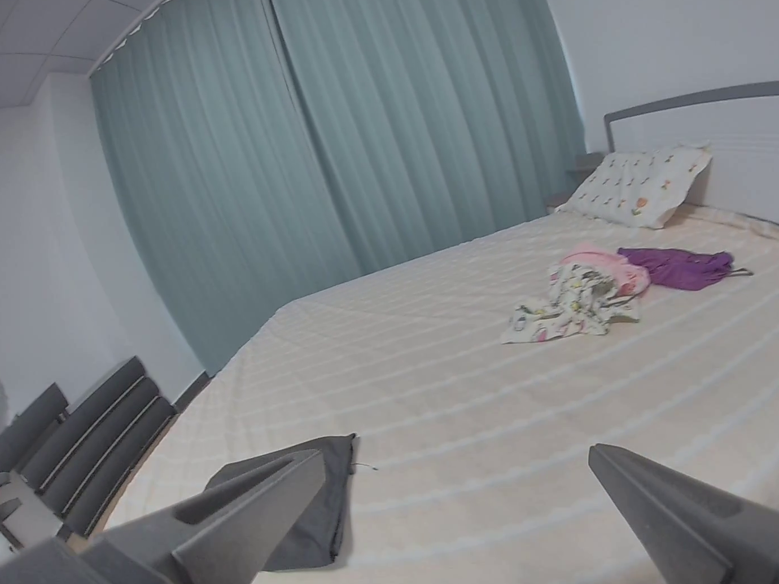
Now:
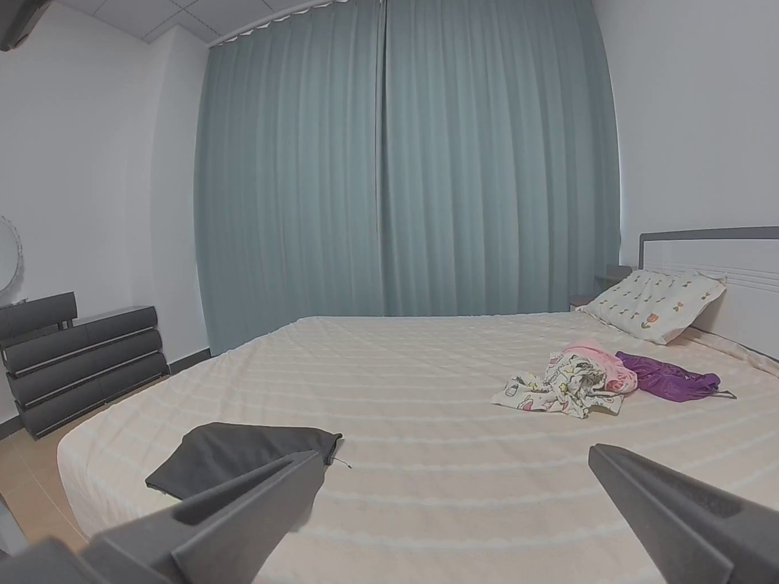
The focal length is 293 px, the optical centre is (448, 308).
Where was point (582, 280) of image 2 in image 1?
[553, 177]
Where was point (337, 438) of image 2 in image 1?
[352, 439]
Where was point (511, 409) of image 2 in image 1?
[526, 345]
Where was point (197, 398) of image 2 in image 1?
[203, 441]
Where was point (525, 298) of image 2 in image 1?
[499, 209]
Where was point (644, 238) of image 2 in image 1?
[609, 119]
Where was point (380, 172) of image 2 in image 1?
[306, 128]
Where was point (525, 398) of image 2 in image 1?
[537, 328]
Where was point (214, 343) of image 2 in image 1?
[207, 364]
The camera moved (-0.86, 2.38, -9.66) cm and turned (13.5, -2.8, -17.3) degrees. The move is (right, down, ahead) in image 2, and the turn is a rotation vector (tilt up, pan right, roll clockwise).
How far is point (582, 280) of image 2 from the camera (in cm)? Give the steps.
In image 1: (553, 177)
Lens distortion: too large to triangulate
Depth by eye ≈ 190.6 cm
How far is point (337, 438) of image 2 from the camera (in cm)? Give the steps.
In image 1: (352, 439)
Lens distortion: too large to triangulate
Depth by eye ≈ 52.3 cm
